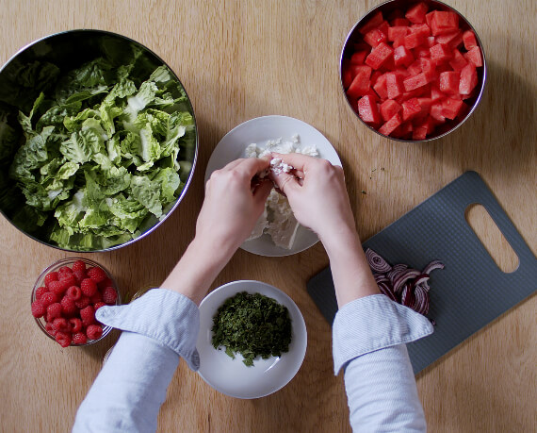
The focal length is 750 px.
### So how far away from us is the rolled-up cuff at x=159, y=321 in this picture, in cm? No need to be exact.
Roughly 89 cm from the viewpoint.

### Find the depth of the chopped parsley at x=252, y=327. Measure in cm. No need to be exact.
Around 105 cm.

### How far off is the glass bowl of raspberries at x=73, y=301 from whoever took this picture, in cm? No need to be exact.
102 cm from the camera.

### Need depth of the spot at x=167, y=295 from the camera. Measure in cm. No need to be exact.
Estimated at 90 cm.

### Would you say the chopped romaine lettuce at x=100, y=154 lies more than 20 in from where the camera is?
Yes.

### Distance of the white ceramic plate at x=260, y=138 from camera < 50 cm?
No.

